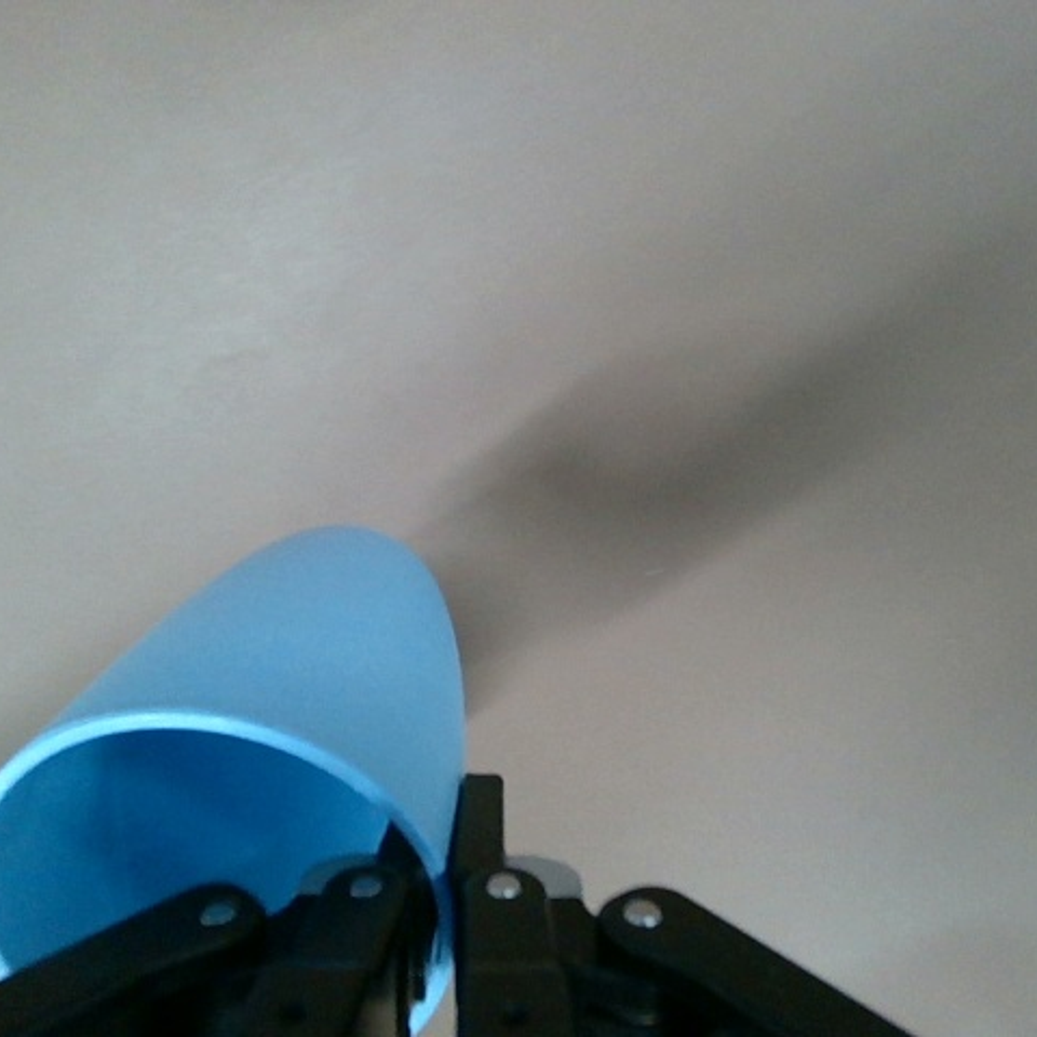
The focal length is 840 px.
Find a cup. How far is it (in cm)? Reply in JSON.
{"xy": [284, 718], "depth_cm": 12.1}
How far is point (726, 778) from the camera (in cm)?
41.3
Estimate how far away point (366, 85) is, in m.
0.321
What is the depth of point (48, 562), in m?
0.386
